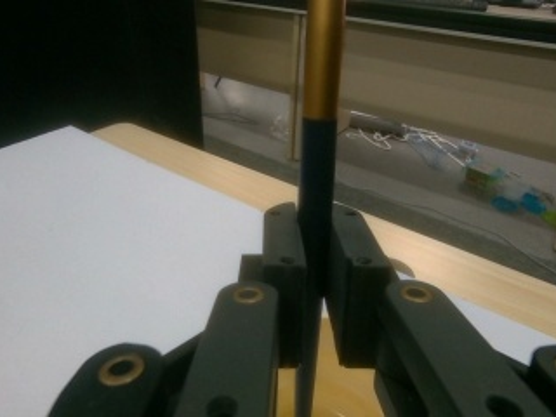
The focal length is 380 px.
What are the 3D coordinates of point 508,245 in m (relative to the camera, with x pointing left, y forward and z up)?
(-0.843, 1.385, -0.137)

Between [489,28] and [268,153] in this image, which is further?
[268,153]

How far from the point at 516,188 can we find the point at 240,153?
4.135 feet

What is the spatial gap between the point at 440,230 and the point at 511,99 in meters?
0.509

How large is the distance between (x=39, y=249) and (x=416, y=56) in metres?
1.258

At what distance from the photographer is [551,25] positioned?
73.9 cm

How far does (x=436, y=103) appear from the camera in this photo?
1309 mm

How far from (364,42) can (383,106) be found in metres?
0.241

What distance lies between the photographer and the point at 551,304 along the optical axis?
35.2cm

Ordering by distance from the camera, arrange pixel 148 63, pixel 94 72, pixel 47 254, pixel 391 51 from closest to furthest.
pixel 47 254
pixel 94 72
pixel 148 63
pixel 391 51

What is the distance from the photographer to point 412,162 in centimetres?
182.6

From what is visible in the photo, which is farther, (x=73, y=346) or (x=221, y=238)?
(x=221, y=238)

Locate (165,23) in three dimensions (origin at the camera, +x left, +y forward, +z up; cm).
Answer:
(33.7, 112.4, 55.6)

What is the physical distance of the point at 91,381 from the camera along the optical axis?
0.051 m

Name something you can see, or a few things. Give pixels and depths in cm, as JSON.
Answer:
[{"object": "stick", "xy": [317, 174], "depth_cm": 8.1}]

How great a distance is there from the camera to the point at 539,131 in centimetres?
119.8

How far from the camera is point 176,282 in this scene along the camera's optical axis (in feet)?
1.109

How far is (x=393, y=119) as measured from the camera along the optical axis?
1.422 metres
